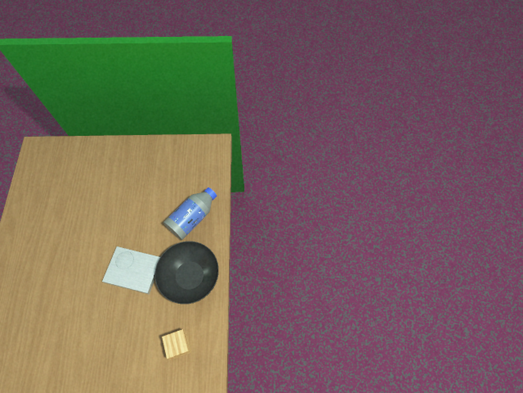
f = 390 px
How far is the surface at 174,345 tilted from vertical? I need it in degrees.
90

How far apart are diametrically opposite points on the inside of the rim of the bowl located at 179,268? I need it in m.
0.133

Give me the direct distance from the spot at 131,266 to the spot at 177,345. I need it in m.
0.207

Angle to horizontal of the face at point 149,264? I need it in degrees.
0

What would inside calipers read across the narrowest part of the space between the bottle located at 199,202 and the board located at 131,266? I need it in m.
0.058

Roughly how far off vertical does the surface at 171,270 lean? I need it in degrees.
61

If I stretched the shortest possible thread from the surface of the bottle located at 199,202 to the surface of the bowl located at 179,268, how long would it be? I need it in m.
0.009

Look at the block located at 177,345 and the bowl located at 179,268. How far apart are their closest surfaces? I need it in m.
0.050

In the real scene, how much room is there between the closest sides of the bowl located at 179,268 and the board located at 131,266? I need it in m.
0.012

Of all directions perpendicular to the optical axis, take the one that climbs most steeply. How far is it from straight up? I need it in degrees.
65

